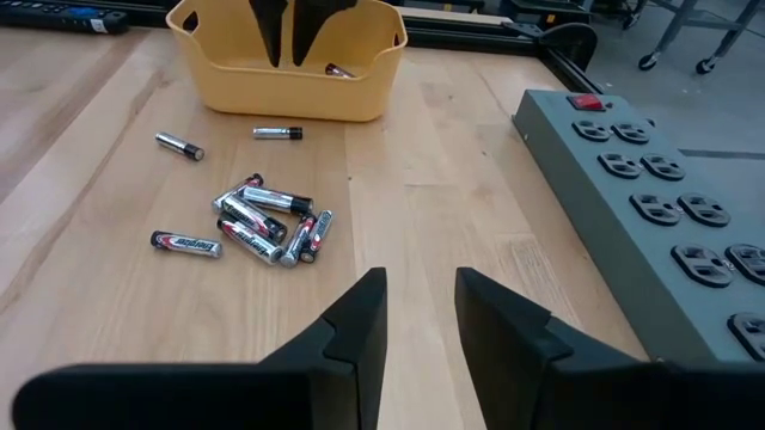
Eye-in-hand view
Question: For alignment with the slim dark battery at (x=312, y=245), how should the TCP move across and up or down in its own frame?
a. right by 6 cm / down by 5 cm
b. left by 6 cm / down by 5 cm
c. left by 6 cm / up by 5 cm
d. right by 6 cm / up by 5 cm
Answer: b. left by 6 cm / down by 5 cm

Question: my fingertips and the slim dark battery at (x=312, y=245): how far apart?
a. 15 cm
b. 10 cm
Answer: a. 15 cm

